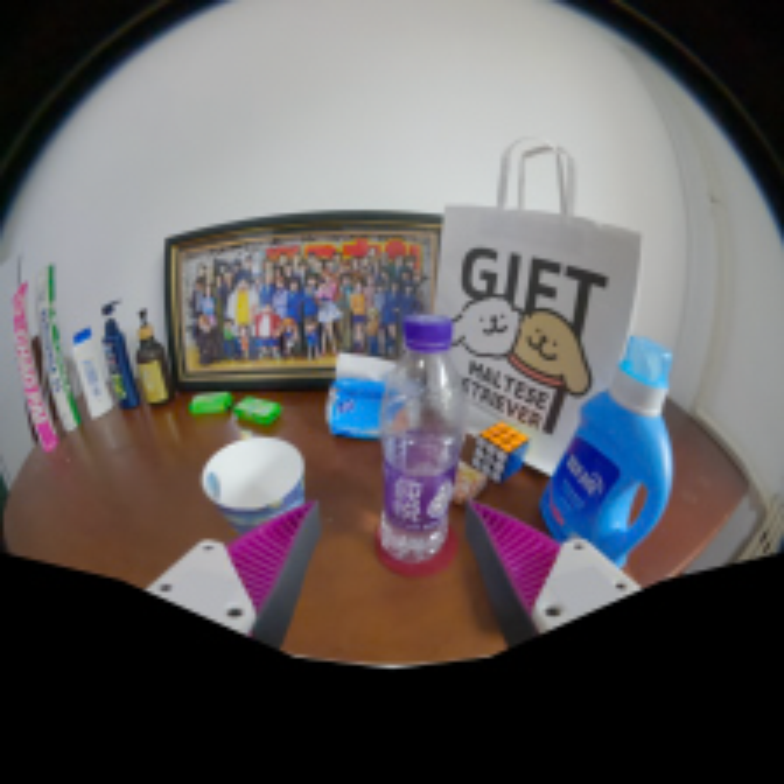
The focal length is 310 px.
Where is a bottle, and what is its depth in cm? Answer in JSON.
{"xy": [421, 404], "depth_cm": 19.7}
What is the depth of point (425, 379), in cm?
19.9
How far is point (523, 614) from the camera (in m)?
0.061
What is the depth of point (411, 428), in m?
0.202
